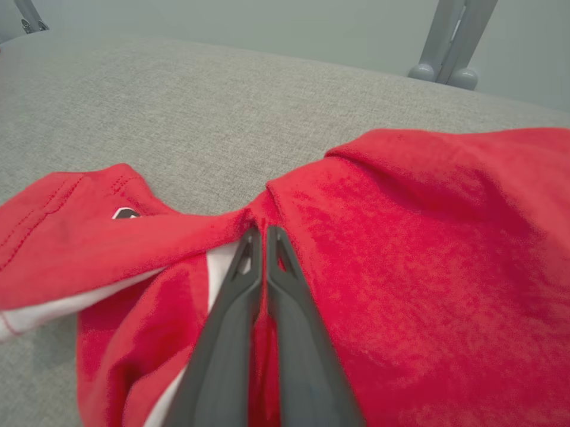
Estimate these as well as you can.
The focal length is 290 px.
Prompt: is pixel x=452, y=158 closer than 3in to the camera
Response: Nope

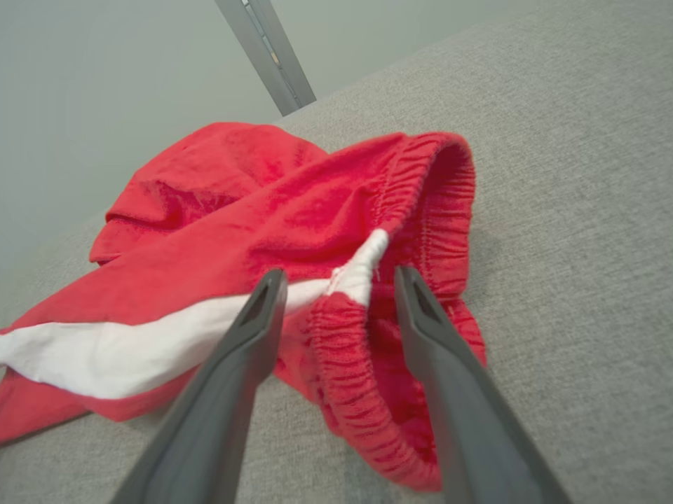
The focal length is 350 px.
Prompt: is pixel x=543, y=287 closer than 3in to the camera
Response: Nope

